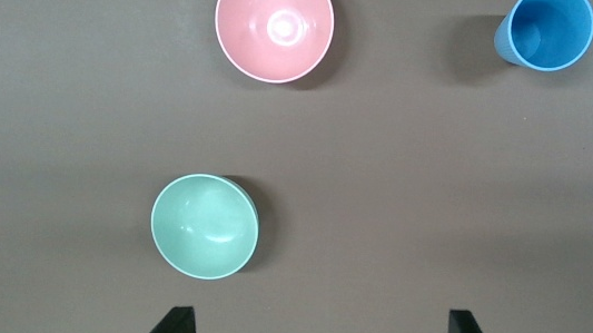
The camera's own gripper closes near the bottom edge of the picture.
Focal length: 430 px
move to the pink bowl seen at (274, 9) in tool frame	8.3 cm to the left, 20.2 cm up, 38.2 cm forward
